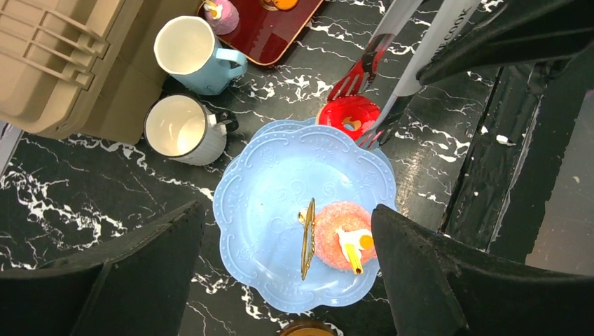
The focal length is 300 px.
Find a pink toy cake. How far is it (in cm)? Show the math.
Location: (221, 14)
Opposite edges: (205, 17), (238, 17)
Apparent size = 238 - 205 = 33 px
Real size ≈ 5.3 cm
Depth = focal length × real size / apparent size = 300 × 5.3 / 33 = 48.2 cm
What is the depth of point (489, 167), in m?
0.445
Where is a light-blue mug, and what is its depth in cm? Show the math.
Location: (190, 54)
Opposite edges: (177, 80), (215, 36)
Apparent size = √((215 - 177)² + (80 - 36)²) = 58 px
Real size ≈ 7.5 cm
Depth = focal length × real size / apparent size = 300 × 7.5 / 58 = 38.8 cm
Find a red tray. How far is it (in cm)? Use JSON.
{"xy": [265, 34], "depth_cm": 49.9}
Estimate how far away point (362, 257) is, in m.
0.237
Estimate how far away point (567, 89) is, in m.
0.445
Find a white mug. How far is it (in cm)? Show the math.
Location: (186, 131)
Opposite edges: (176, 160), (199, 102)
Apparent size = √((199 - 176)² + (160 - 102)²) = 62 px
Real size ≈ 8.2 cm
Depth = focal length × real size / apparent size = 300 × 8.2 / 62 = 39.7 cm
